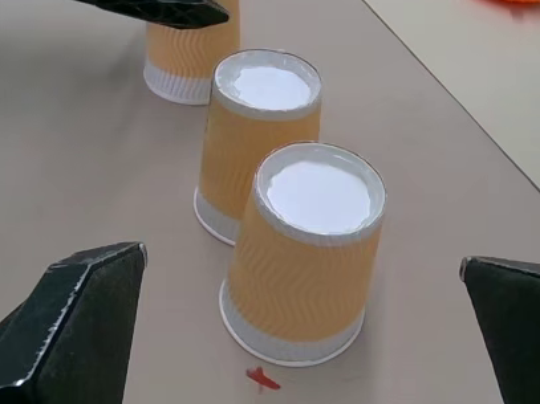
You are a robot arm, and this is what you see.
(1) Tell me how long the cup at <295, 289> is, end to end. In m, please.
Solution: 0.103
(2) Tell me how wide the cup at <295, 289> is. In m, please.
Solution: 0.060
